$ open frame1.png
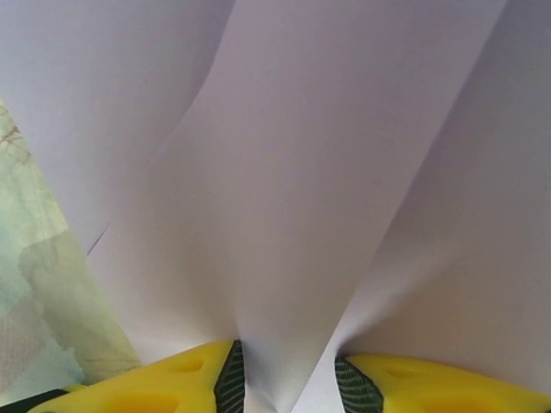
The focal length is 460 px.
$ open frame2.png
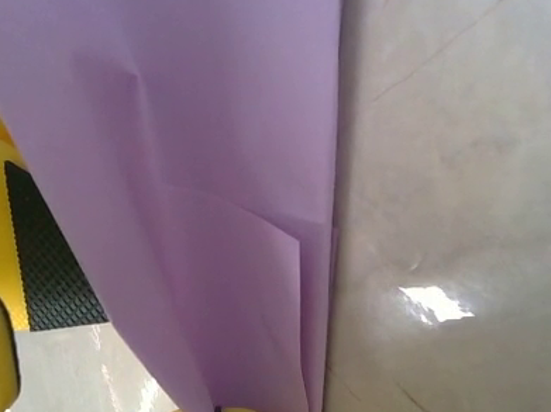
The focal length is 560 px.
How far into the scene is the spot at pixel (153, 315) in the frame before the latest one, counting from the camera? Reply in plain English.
Approximately 10.2 cm.

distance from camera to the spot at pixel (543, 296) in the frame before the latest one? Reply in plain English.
Estimated at 6.9 cm.

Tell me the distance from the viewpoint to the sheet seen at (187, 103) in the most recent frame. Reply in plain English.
The depth is 8.2 cm.

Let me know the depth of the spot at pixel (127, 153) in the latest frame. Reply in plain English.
Estimated at 8.1 cm.

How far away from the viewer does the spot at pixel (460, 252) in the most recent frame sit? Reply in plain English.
I'd estimate 6.4 cm.

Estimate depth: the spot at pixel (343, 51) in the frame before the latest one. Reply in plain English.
It's roughly 6.1 cm from the lens.

